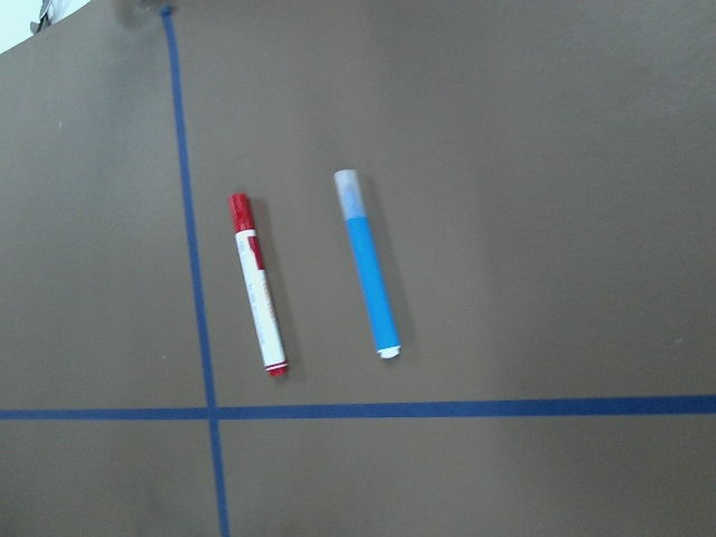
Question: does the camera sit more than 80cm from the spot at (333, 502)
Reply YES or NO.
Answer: NO

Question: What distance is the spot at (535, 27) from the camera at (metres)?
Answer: 0.311

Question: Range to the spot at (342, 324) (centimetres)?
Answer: 36.9

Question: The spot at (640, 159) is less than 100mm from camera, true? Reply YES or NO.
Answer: NO

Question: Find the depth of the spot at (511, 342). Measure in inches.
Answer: 12.5

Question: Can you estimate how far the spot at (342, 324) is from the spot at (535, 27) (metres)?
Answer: 0.228

